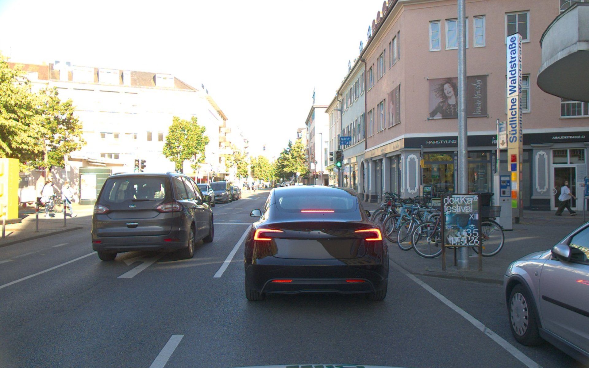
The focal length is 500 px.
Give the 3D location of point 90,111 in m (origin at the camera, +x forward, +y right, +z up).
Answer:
(77.59, -32.79, 10.33)

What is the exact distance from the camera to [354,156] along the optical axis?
46.1 metres

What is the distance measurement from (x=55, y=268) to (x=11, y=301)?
2.68m

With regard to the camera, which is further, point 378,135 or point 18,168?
point 378,135

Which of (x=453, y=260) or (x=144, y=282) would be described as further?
(x=453, y=260)

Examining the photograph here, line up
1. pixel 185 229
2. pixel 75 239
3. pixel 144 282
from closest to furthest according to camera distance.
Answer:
pixel 144 282 → pixel 185 229 → pixel 75 239

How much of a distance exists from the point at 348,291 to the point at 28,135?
19.7 meters

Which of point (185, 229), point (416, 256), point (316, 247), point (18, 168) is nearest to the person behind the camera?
point (316, 247)

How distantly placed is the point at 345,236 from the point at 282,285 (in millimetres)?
903

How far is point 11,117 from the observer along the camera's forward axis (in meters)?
19.7

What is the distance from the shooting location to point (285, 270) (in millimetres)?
5573

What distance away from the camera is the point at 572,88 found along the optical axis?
41.3ft

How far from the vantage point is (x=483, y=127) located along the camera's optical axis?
26146 mm

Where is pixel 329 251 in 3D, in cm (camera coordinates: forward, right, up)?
(568, 35, -77)

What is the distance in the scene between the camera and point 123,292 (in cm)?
700

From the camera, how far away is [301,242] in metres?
5.63

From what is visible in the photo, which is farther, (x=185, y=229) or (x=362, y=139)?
(x=362, y=139)

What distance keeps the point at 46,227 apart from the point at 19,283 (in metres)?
11.3

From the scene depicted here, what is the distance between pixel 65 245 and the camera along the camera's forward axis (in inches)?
529

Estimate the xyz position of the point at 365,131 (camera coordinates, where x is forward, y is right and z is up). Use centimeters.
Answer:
(4044, 539, 383)

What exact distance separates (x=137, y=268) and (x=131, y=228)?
707mm

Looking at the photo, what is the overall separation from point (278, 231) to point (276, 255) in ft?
1.04

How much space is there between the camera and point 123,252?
356 inches
